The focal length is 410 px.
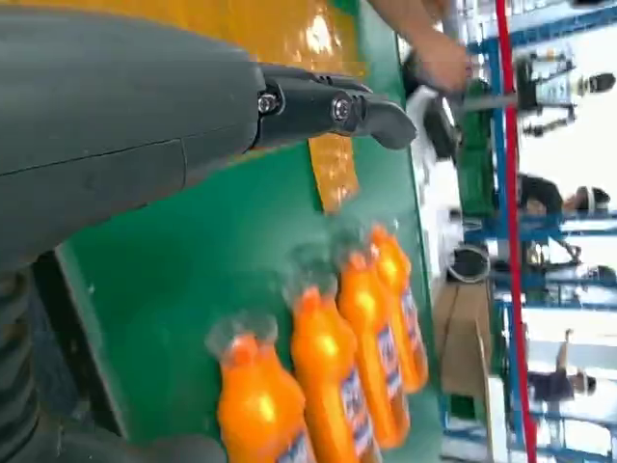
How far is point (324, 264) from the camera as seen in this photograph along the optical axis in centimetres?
58.3

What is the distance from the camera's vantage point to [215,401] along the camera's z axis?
15.31 inches

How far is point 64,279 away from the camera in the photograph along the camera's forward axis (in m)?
0.270

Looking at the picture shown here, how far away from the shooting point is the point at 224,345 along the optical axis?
37.6 centimetres

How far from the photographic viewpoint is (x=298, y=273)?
51.8 cm

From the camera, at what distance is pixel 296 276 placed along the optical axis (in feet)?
1.654

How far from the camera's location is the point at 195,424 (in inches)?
14.40

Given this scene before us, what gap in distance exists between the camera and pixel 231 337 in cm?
38.1
